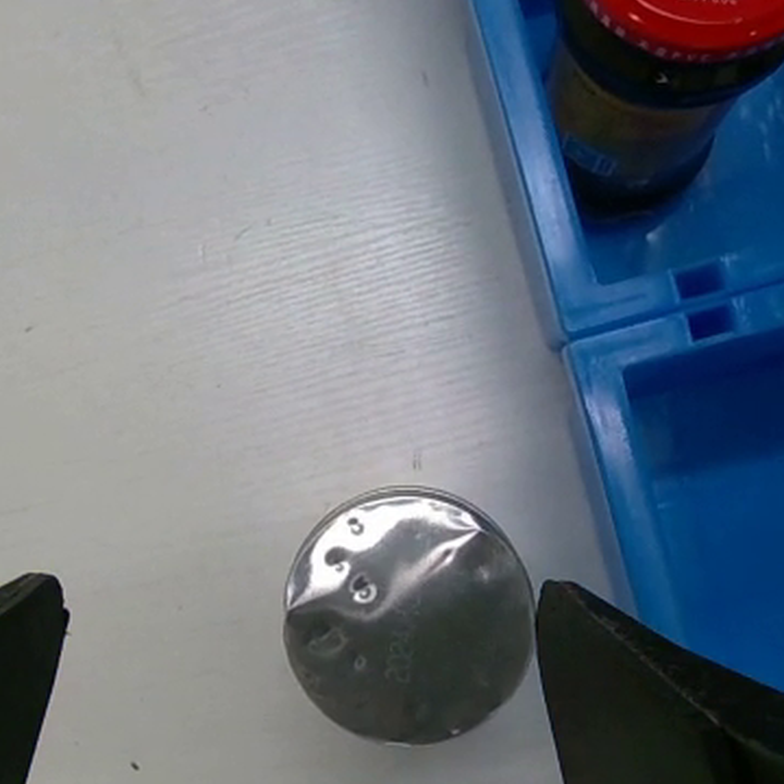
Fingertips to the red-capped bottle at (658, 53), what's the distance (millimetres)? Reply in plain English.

The fingertips are 156 millimeters from the red-capped bottle at (658, 53).

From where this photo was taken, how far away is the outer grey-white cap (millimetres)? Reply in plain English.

Roughly 189 millimeters.

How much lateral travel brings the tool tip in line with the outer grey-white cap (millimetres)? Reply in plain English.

23 millimeters to the right or so.

